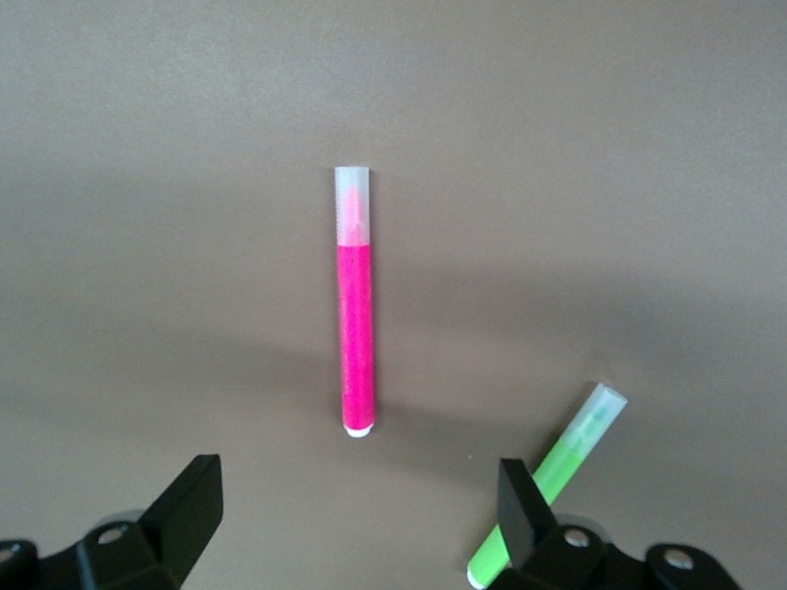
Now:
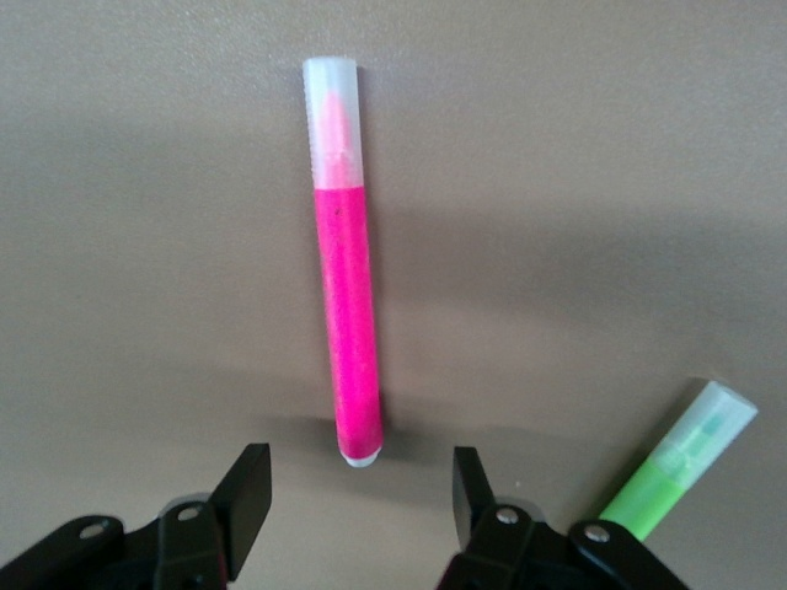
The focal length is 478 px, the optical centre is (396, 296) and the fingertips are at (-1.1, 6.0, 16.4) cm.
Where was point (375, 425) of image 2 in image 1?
[370, 407]
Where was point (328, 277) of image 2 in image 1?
[343, 302]
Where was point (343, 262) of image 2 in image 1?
[354, 294]
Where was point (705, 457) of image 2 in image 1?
[595, 435]
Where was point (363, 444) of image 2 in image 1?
[361, 420]
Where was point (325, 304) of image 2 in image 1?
[339, 319]
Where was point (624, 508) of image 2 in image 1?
[545, 474]
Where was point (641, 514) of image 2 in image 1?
[556, 478]
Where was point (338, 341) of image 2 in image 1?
[347, 347]
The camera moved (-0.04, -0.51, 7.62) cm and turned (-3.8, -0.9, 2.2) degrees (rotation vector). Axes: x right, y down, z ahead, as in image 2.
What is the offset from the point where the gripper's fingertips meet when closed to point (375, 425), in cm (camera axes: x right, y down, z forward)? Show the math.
Same point in image 1: (370, 407)
Lens distortion: small
Corrected for the turn = (370, 407) rotated by (3.8, 0.9, -2.2) degrees = (381, 375)
Disparity in y = 375 - 425 = -50 px
Pixels from centre = 375 - 296 = 79 px
Depth = (focal length * move down - pixels from centre * move ahead) / disparity = (478 * (-0.51) - 79 * 7.62) / (-50) = (-243.78 - 601.98) / (-50) = -845.76 / (-50) = 16.9 cm
Right of the camera = (x - centre x) * depth / focal length = (375 - 396) * 16.9 / 478 = -0.7 cm
Down from the camera = (y - centre y) * depth / focal length = (425 - 296) * 16.9 / 478 = 4.6 cm
From the fingertips = (right, down, depth) - fingertips = (-0.7, 4.6, 16.9) - (-1.1, 6.0, 16.4) = (0.4, -1.4, 0.5) cm
If I closed now, would that point be between the fingertips? maybe
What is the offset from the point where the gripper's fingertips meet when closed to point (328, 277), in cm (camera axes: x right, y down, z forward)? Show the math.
Same point in image 1: (343, 302)
Lens distortion: small
Corrected for the turn = (343, 302) rotated by (3.8, 0.9, -2.2) degrees = (350, 272)
Disparity in x = 350 - 328 = 22 px
Pixels from centre = 350 - 396 = -46 px
Depth = (focal length * move right - pixels from centre * move ahead) / disparity = (478 * (-0.04) - (-46) * 7.62) / 22 = (-19.12 - (-350.52)) / 22 = 331.4 / 22 = 15.1 cm
Right of the camera = (x - centre x) * depth / focal length = (328 - 396) * 15.1 / 478 = -2.1 cm
Down from the camera = (y - centre y) * depth / focal length = (277 - 296) * 15.1 / 478 = -0.6 cm
From the fingertips = (right, down, depth) - fingertips = (-2.1, -0.6, 15.1) - (-1.1, 6.0, 16.4) = (-1.0, -6.6, -1.3) cm
If I closed now, would that point be between the fingertips? no
